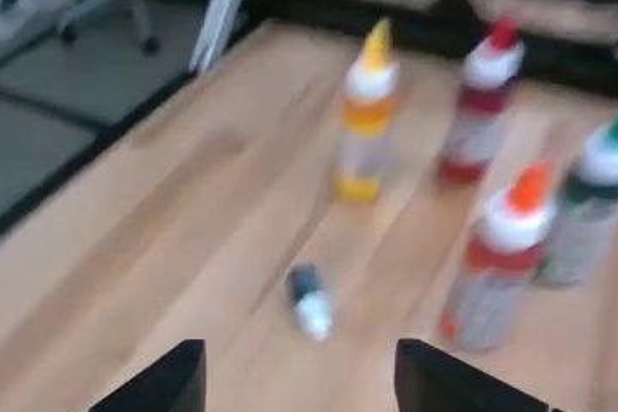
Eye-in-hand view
Fingertips: closer than 0.67 m to the yellow bottle at (371, 77)? Answer in JSON. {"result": true}
How far the fingers are from the red bottle at (490, 70) (m)? Round it. Answer in JSON. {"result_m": 0.31}
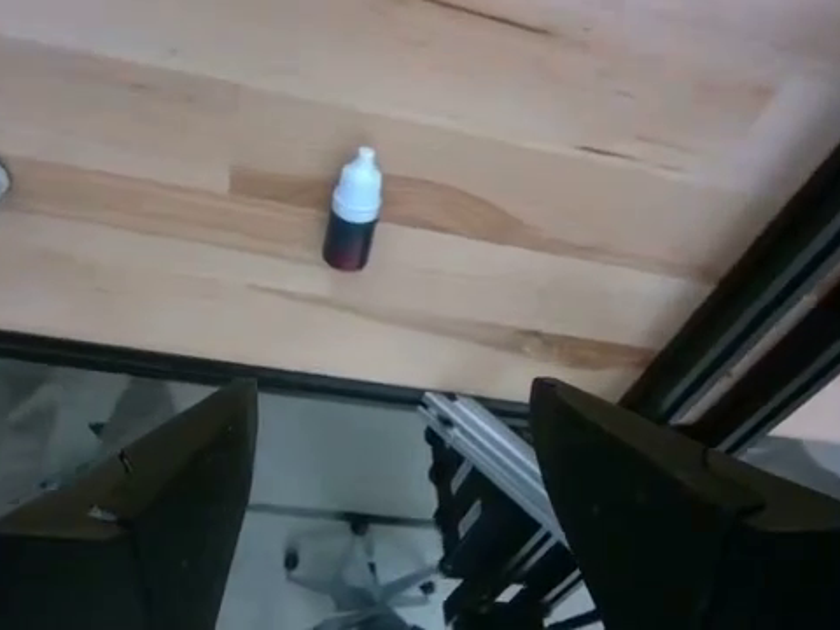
Fingertips: closer than 0.23 m to the white cap at (357, 198)? Answer in JSON. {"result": true}
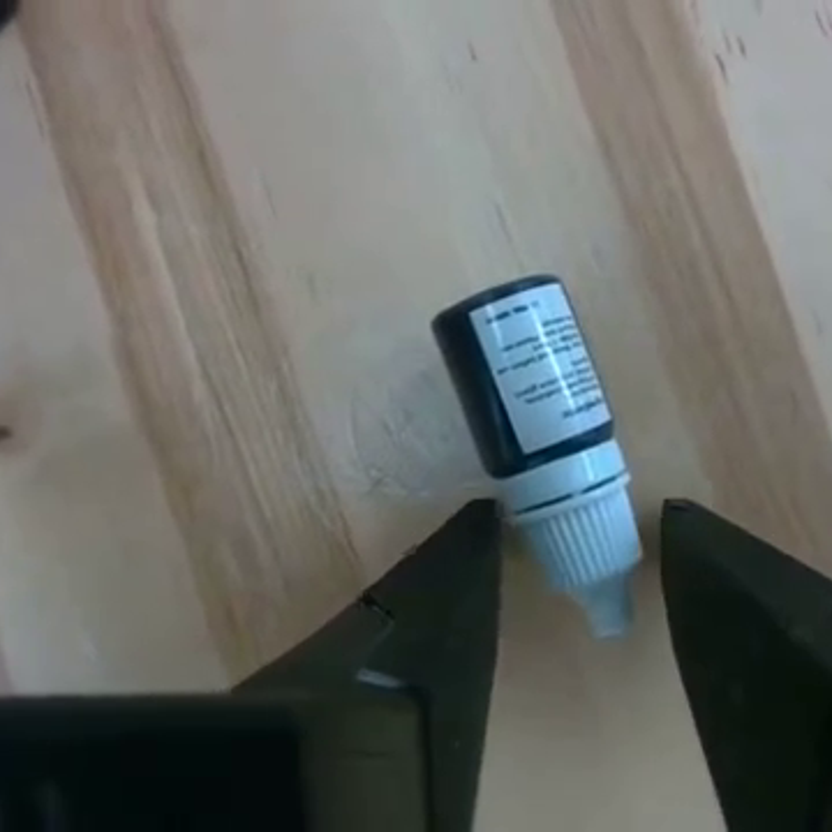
Fingertips: closer than 0.02 m to the small dark food coloring bottle at (509, 336)? Answer in JSON. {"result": false}
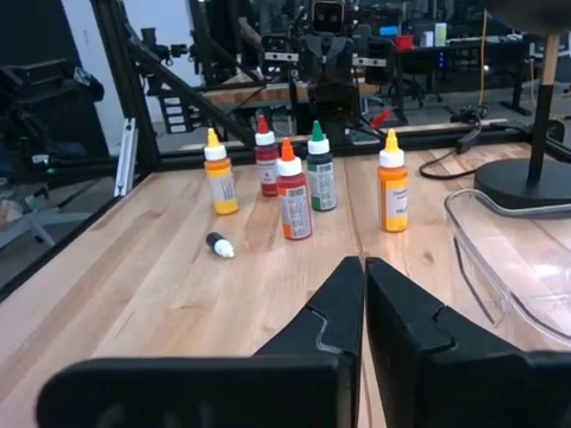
Fingertips: closer than 0.6 m to the cap at (390, 155)? Answer in JSON. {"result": true}
